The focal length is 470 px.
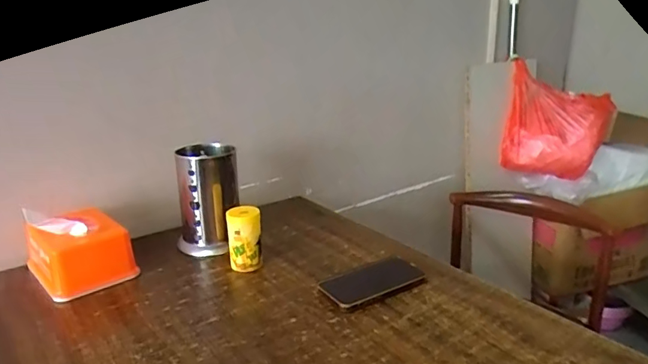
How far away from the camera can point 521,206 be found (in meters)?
1.088

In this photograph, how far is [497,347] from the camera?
52.3 cm

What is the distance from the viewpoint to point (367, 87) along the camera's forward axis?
3.521ft

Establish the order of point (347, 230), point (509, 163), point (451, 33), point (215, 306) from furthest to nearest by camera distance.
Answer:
1. point (509, 163)
2. point (451, 33)
3. point (347, 230)
4. point (215, 306)

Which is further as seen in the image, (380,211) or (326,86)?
(380,211)

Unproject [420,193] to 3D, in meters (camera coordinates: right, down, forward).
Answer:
(0.252, 0.031, 1.243)

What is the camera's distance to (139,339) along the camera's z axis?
53.1 centimetres

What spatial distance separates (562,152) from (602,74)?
0.617 m

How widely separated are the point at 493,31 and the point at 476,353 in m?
1.002

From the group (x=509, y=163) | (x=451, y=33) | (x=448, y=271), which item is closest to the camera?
(x=448, y=271)

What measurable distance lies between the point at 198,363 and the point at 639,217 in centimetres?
143.9

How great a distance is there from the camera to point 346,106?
106.0cm

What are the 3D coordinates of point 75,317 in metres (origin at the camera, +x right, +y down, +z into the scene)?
(-0.302, 0.165, 0.576)

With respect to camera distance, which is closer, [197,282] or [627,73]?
[197,282]

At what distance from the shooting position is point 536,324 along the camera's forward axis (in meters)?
0.557

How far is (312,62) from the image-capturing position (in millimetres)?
834

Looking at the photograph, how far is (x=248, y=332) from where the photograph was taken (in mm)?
551

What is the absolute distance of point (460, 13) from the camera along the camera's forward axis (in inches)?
45.09

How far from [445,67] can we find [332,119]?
0.371m

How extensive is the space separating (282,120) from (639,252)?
1266mm

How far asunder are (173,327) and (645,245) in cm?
152.1

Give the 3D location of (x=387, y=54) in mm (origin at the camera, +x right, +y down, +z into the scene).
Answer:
(140, -280, 1041)

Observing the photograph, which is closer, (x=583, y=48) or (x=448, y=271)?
(x=448, y=271)
